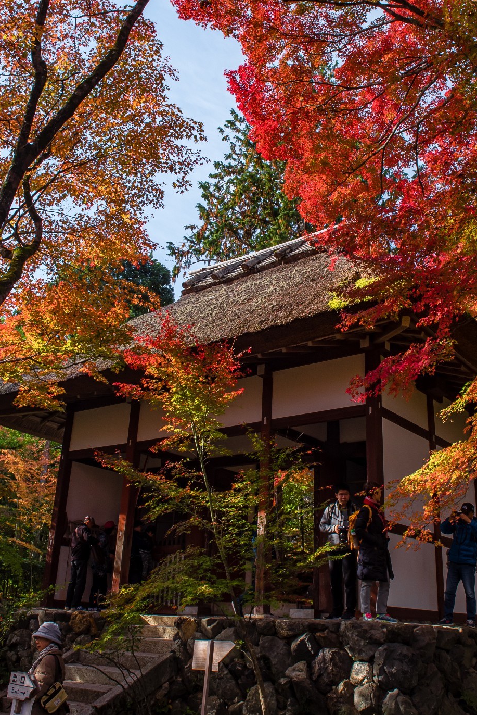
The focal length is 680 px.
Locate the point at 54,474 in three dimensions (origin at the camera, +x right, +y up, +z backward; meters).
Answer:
(-4.77, -3.01, -17.96)

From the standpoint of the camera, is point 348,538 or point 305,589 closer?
point 348,538

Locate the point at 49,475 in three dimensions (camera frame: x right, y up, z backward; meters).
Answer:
(-4.86, -3.02, -17.78)

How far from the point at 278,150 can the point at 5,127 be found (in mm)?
3128

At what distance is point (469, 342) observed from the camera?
8599 millimetres

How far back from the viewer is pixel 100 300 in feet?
27.8

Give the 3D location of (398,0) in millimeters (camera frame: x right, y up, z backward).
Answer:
(1416, 3162, -5846)

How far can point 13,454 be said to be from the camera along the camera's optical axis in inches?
695

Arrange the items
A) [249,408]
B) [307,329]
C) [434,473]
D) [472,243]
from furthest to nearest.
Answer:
1. [249,408]
2. [307,329]
3. [434,473]
4. [472,243]

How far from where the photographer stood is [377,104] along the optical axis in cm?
702

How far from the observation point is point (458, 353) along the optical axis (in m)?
9.00

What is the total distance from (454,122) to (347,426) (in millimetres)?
5278

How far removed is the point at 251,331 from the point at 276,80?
3.01 m

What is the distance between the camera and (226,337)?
348 inches

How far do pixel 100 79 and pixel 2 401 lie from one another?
6.73 meters

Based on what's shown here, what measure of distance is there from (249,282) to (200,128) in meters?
3.82

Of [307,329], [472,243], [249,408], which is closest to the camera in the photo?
[472,243]

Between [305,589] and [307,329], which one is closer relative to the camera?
[307,329]

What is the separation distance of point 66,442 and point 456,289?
821 centimetres

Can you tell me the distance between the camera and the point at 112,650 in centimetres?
718

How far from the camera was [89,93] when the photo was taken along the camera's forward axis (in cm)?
738

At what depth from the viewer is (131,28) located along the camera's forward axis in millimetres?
6854

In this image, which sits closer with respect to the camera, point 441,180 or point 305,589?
point 441,180
